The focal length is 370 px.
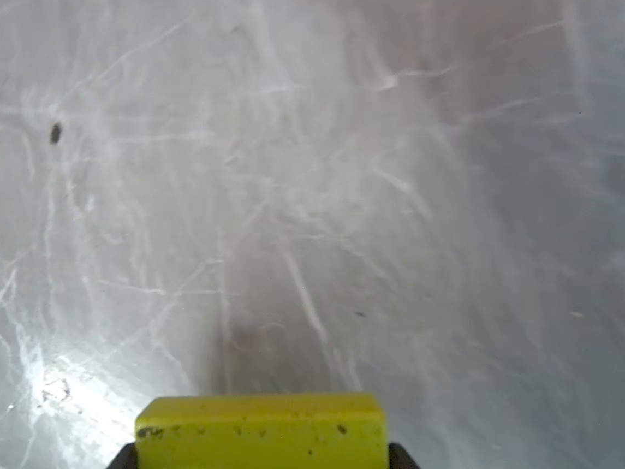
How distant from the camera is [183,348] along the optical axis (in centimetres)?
12.1

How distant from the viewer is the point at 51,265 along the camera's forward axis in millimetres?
116

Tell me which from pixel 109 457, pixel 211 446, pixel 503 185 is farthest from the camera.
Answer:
pixel 503 185

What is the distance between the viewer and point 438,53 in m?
0.139

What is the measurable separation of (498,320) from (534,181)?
4.8cm

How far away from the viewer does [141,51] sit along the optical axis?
12.4 cm

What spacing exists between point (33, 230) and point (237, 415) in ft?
0.307

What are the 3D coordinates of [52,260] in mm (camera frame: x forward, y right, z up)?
(116, -90, -8)

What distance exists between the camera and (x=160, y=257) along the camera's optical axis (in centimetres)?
12.2

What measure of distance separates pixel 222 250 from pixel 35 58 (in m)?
0.090

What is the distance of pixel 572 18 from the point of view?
14.7 cm

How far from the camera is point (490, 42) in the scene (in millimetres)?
142

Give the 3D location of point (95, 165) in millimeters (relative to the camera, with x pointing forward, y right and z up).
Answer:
(120, -75, 22)

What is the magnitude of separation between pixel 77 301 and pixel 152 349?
30 mm

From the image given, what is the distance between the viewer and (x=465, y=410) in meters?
0.134

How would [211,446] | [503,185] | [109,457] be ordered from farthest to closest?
[503,185], [109,457], [211,446]

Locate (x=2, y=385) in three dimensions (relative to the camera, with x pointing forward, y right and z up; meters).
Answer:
(0.112, -0.107, -0.049)

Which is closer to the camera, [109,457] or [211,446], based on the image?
[211,446]

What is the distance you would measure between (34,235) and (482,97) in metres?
0.163

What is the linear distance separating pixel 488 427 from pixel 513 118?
0.335ft

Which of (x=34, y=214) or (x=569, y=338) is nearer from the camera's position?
(x=34, y=214)

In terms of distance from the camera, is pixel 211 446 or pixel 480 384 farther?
pixel 480 384

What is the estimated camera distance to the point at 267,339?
0.126 m
